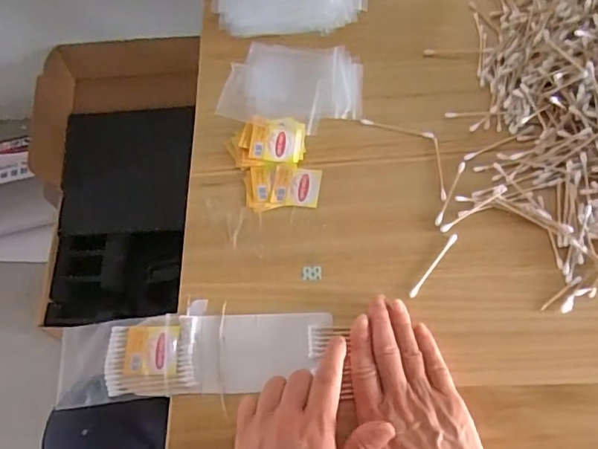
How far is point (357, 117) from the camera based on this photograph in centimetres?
55.0

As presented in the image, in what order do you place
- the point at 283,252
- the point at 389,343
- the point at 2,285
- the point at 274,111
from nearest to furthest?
the point at 389,343 → the point at 283,252 → the point at 274,111 → the point at 2,285

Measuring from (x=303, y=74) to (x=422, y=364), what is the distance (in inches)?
12.51

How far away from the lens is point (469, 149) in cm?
53.1

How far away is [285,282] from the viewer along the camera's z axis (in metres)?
0.48

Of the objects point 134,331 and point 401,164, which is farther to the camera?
point 401,164

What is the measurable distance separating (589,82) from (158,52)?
101.5 cm

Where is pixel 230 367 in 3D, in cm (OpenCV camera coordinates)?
(-5.7, 11.9, 44.4)

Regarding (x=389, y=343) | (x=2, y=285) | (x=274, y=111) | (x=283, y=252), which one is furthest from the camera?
(x=2, y=285)

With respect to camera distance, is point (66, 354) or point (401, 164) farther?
point (401, 164)

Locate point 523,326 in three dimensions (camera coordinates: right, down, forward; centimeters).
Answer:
(19.1, 8.7, 45.4)

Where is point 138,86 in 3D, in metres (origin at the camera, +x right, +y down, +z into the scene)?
(-0.386, -0.332, 1.286)

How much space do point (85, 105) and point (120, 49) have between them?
153mm

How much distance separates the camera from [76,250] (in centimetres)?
110.8

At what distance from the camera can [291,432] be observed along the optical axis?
36.9 cm

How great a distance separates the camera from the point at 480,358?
44.2cm

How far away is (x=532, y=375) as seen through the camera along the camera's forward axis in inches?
17.21

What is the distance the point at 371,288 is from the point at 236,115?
0.732 feet

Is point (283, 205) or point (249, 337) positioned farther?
point (283, 205)

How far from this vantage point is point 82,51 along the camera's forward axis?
1199mm

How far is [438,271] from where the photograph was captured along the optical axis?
0.47 m

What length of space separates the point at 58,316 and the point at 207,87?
0.71 m

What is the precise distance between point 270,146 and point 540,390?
0.32m
